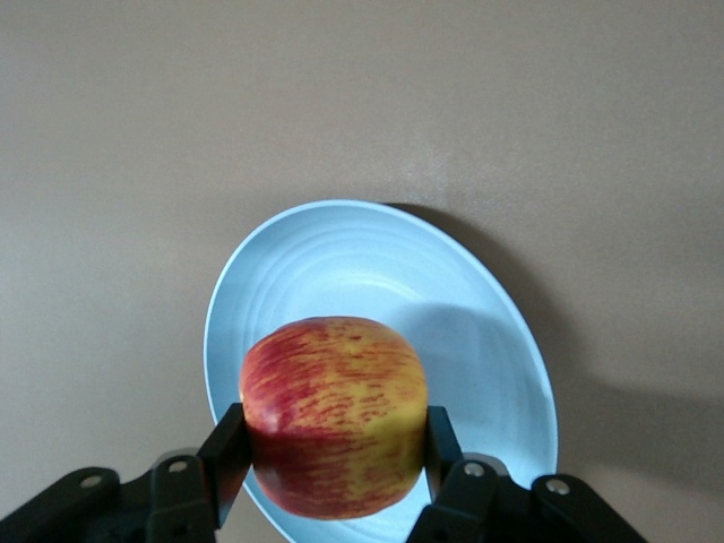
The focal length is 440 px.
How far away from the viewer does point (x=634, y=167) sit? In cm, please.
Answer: approx. 16.3 cm
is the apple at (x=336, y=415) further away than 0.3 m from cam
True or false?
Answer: false
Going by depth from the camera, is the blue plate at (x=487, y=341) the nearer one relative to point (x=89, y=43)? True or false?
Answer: true
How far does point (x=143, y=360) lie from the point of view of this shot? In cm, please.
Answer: approx. 34.6 cm
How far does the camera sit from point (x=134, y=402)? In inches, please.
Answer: approx. 14.2 in
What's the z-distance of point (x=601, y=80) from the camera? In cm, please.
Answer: approx. 16.4 cm
